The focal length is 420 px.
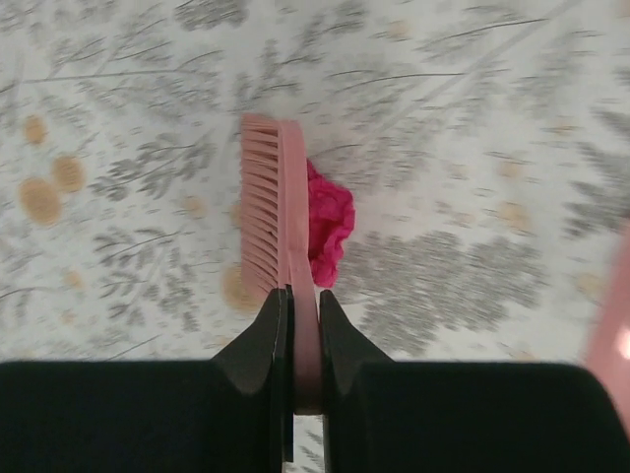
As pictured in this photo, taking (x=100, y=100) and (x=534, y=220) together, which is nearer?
(x=534, y=220)

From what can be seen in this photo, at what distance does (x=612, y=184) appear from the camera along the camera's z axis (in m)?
0.22

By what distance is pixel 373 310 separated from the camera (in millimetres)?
280

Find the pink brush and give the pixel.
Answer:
(274, 212)

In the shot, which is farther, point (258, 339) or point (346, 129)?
point (346, 129)

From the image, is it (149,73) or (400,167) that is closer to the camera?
(400,167)

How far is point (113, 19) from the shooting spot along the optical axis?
0.873 ft

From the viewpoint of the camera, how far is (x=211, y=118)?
269 mm

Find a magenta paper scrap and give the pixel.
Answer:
[328,232]

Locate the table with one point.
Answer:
(485, 118)

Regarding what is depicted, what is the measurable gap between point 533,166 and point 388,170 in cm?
7.8

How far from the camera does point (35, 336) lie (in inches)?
15.01

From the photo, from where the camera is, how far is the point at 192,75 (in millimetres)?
264

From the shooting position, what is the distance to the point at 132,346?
0.35 metres

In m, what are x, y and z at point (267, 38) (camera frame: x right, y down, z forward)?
(-0.028, -0.114, 0.245)

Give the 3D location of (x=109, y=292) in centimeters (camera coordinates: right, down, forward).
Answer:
(-16.6, 4.5, 33.9)

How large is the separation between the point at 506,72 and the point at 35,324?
1.370 feet

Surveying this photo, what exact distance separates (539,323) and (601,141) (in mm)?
108

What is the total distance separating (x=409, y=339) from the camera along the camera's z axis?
0.28 meters

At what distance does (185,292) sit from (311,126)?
0.16 metres
